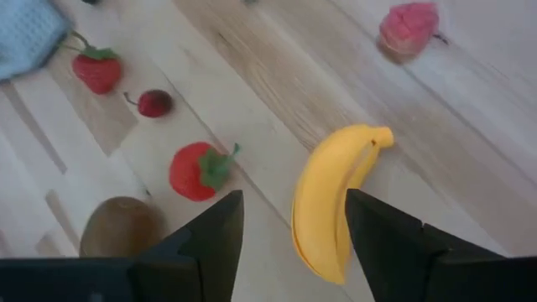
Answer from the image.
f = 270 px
1. Could you say whether the red strawberry at pixel column 200, row 166 or the yellow banana at pixel column 341, row 159 is closer to the end effector tips?
The yellow banana
2. how far left-right is the grey-blue cloth at pixel column 34, row 25 relative to the hand
22.4 cm left
3. tcp to the grey-blue cloth at pixel column 34, row 25 along the approach axis, how far
17.5 cm
4. Camera frame question: should the TCP go up or down to point at the grey-blue cloth at pixel column 34, row 25?
Up
